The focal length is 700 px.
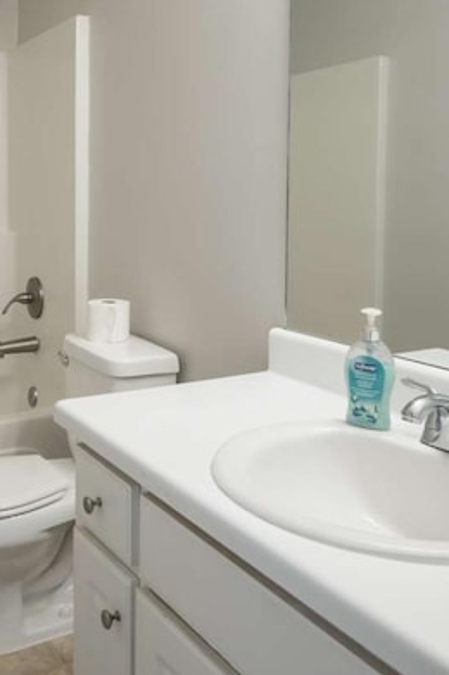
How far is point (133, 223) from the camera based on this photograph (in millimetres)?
2086

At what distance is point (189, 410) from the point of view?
129cm

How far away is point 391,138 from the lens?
1294 millimetres

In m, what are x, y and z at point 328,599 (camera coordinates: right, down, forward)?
(0.09, 0.25, 0.76)

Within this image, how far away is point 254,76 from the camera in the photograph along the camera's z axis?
1578 mm

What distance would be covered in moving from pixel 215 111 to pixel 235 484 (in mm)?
1063

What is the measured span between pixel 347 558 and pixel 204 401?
585 millimetres

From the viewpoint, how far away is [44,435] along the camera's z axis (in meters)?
2.49

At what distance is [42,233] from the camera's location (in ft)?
8.63

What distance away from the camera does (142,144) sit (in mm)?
1993

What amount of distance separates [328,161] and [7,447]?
1.62 m

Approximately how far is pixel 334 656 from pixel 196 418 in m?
0.52

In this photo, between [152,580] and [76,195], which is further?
[76,195]

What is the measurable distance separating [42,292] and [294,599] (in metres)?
2.03

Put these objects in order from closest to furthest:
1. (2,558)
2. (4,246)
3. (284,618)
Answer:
(284,618) < (2,558) < (4,246)

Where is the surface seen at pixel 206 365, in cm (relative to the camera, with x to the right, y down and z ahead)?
(-6, 6, 184)

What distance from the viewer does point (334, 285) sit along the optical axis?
1457 mm

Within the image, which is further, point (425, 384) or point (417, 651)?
point (425, 384)

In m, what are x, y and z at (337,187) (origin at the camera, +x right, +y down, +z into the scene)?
(0.22, -0.31, 1.42)

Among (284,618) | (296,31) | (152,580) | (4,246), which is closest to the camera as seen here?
(284,618)

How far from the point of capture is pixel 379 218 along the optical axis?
1.35 metres

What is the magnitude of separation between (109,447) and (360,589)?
51 centimetres

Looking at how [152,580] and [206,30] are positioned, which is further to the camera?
[206,30]
